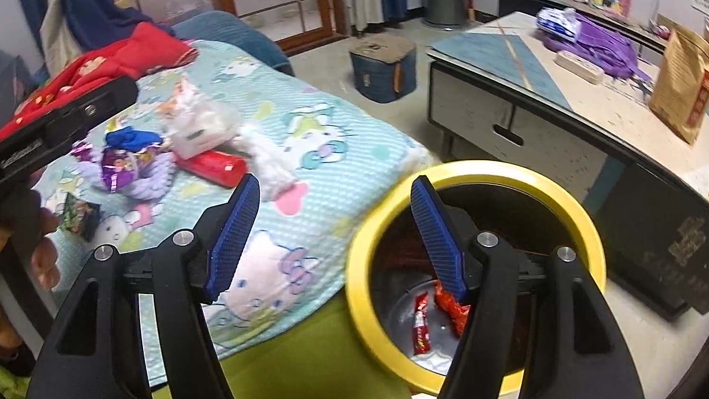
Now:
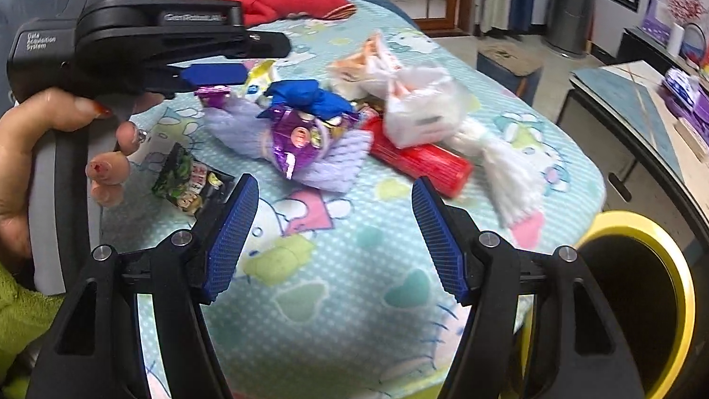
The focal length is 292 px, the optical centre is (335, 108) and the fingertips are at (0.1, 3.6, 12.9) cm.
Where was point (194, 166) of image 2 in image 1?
[77, 203]
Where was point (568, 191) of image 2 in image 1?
[341, 160]
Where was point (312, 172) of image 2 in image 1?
[133, 188]
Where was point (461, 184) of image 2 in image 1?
[235, 174]
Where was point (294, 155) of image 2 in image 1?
[115, 179]
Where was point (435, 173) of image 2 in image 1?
[212, 171]
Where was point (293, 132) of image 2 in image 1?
[114, 164]
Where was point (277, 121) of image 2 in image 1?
[103, 158]
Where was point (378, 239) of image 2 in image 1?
[176, 223]
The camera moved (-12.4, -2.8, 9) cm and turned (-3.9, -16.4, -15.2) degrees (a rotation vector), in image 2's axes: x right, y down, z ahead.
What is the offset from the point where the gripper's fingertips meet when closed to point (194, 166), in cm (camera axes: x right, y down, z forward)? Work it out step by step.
Same point in image 1: (77, 203)
Lens distortion: too large to triangulate
Depth: about 21.8 cm
Right of the camera: about -11.6 cm
Down from the camera: about 4.8 cm
Offset = (right, down, depth) - fingertips = (-11.6, 4.8, 21.8) - (0.1, 3.6, 12.9) = (-11.7, 1.2, 8.9) cm
If I closed now, would that point be between the fingertips? no
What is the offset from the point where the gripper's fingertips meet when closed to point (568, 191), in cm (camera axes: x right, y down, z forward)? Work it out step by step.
Same point in image 1: (341, 160)
Lens distortion: too large to triangulate
Depth: about 18.2 cm
Right of the camera: about 19.8 cm
Down from the camera: about 7.0 cm
Offset = (right, down, depth) - fingertips = (19.8, 7.0, 18.2) - (0.1, 3.6, 12.9) = (19.7, 3.4, 5.3) cm
If I closed now, would that point be between the fingertips? no
